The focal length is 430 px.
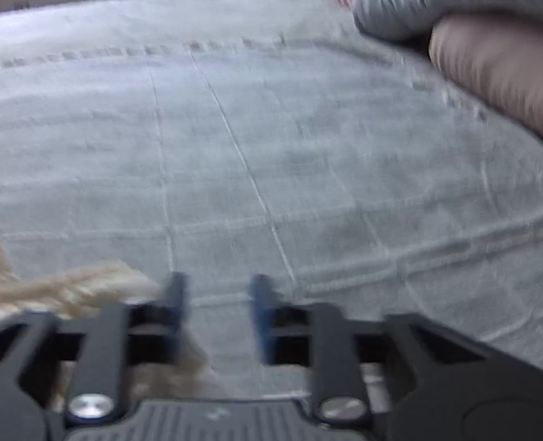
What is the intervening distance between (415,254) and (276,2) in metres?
1.053

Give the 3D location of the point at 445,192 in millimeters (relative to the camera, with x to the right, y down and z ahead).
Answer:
(155, -22, 355)

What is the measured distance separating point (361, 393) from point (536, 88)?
0.527 meters

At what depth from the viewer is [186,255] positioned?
274 millimetres

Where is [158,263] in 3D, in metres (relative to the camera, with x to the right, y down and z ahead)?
(-0.072, 0.028, 0.266)

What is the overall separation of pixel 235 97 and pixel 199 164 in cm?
16.5

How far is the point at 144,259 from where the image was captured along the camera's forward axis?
26.8 centimetres

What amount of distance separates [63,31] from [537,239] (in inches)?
36.07

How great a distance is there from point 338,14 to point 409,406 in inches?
43.58

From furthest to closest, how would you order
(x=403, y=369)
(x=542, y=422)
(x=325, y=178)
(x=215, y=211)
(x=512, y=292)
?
(x=325, y=178) > (x=215, y=211) > (x=512, y=292) > (x=403, y=369) > (x=542, y=422)

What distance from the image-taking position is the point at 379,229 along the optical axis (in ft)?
1.021

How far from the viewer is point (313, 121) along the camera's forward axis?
0.454 m

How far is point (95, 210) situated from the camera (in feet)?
0.993

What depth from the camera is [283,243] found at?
29.2 centimetres

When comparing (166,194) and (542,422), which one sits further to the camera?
(166,194)

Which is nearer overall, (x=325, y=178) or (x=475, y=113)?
(x=325, y=178)

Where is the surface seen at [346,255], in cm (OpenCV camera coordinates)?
(5.1, 2.4, 28.6)

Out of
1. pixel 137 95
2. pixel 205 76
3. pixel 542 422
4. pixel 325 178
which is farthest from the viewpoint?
pixel 205 76

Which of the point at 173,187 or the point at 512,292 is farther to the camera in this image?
the point at 173,187

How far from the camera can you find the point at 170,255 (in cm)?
27.3

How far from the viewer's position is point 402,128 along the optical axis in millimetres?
454

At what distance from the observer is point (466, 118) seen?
49.1 centimetres

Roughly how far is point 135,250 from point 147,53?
47.8 centimetres
